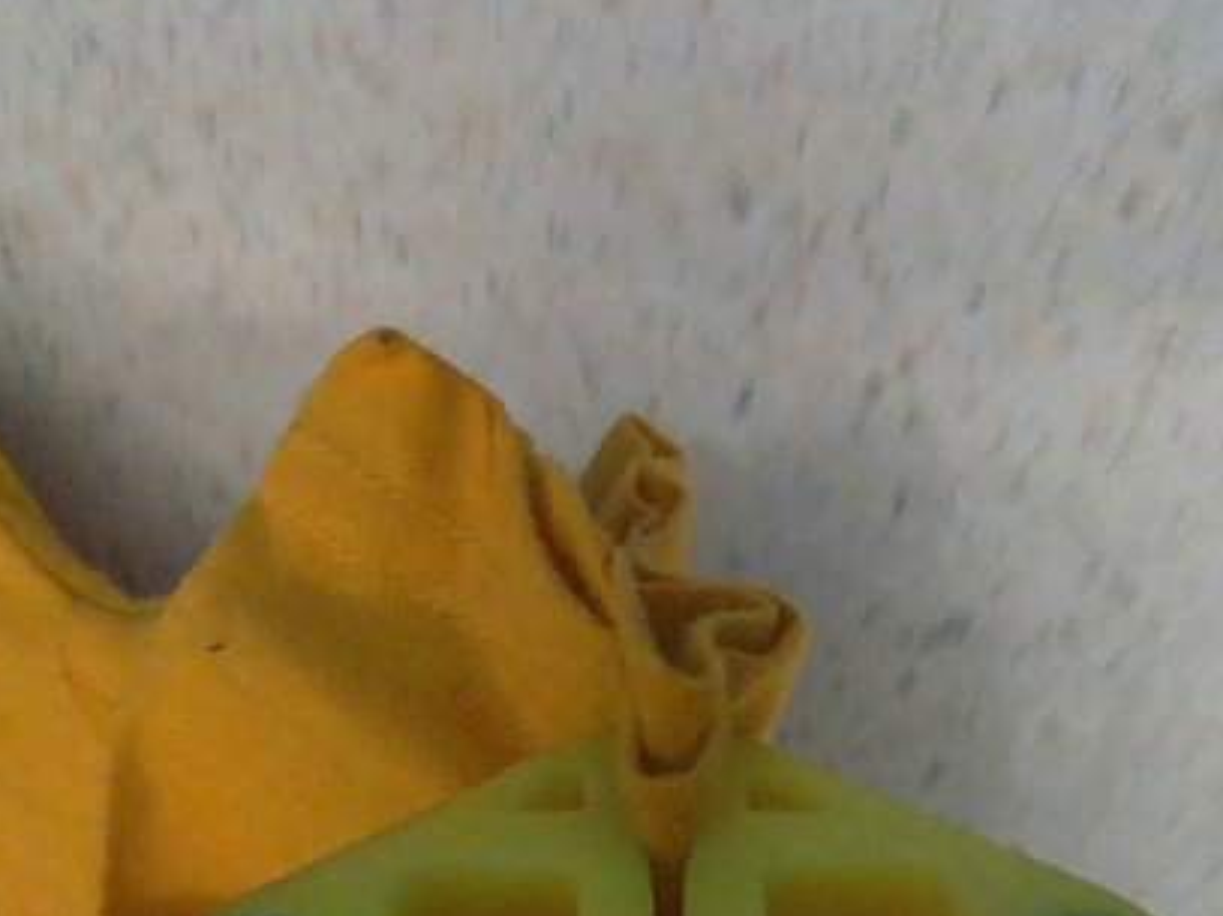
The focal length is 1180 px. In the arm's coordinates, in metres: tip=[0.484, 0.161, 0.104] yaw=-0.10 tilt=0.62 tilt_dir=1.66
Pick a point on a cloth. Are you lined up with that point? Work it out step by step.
Cloth: pixel (52, 719)
Spot straight below the gripper: (748, 673)
Offset right in the picture ≈ -0.114 m
Offset up in the picture ≈ -0.008 m
Picture right, in the arm's axes = (cos(yaw), sin(yaw)) = (cos(-0.10), sin(-0.10)) = (0.995, -0.100)
Picture up, in the arm's axes = (-sin(yaw), cos(yaw)) = (0.100, 0.995)
Move = offset right × picture right + offset up × picture up = -0.114 × (0.995, -0.100) + (-0.008) × (0.100, 0.995) = (-0.114, 0.003) m
Target = tip + move = (0.484, 0.161) + (-0.114, 0.003) = (0.370, 0.164) m
Distance to move = √((-0.114)² + 0.003²) = 0.114 m
Lined up (within 0.02 m)? 0.114 ≥ 0.02, so no
